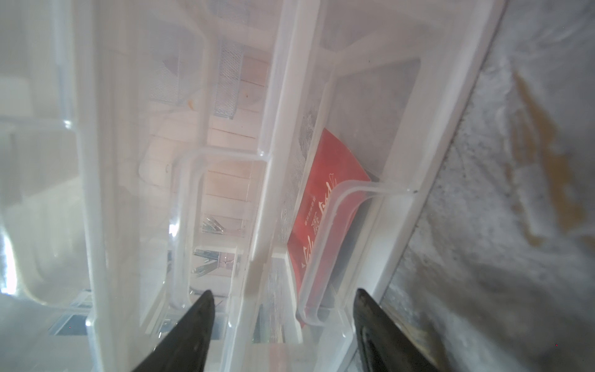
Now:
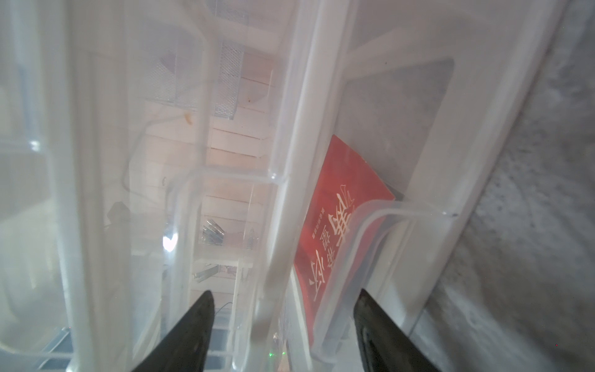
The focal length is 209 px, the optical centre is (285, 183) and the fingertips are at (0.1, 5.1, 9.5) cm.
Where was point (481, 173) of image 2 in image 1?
[434, 156]
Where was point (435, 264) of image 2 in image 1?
[402, 235]
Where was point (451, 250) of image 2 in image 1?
[414, 222]
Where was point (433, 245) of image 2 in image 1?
[399, 219]
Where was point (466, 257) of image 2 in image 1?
[424, 225]
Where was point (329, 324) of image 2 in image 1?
[312, 289]
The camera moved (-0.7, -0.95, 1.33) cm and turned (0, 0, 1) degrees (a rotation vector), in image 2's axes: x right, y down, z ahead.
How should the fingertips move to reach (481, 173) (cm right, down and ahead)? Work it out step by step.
Match in image 1: (434, 156)
Lens distortion: small
With the camera's turn undone = (434, 156) rotated by (0, 0, -1) degrees = (434, 153)
Shift in x = 434 − 481 = -47 px
Pixels from centre = 434 − 285 = 149 px
Depth = (focal length × move right − pixels from centre × move ahead) / shift = (209 × (-0.7) − 149 × 1.33) / (-47) = (-146.3 − 198.17) / (-47) = -344.47 / (-47) = 7.3 cm
Right of the camera = (x − centre x) × depth / focal length = (481 − 285) × 7.3 / 209 = 6.8 cm
Down from the camera = (y − centre y) × depth / focal length = (173 − 183) × 7.3 / 209 = -0.3 cm
From the fingertips = (right, down, depth) − fingertips = (6.8, -0.3, 7.3) − (0.1, 5.1, 9.5) = (6.7, -5.4, -2.2) cm
If I closed now, would that point be between the fingertips? no
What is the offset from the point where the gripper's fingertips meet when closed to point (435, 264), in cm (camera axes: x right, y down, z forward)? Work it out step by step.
Match in image 1: (402, 235)
Lens distortion: small
With the camera's turn undone = (402, 235) rotated by (0, 0, -1) degrees = (403, 233)
Shift in x = 403 − 435 = -32 px
Pixels from centre = 403 − 285 = 118 px
Depth = (focal length × move right − pixels from centre × move ahead) / shift = (209 × (-0.7) − 118 × 1.33) / (-32) = (-146.3 − 156.94) / (-32) = -303.24 / (-32) = 9.5 cm
Right of the camera ≈ 6.8 cm
Down from the camera ≈ 3.5 cm
From the fingertips = (right, down, depth) − fingertips = (6.8, 3.5, 9.5) − (0.1, 5.1, 9.5) = (6.7, -1.6, 0.0) cm
If I closed now, would that point be between the fingertips? no
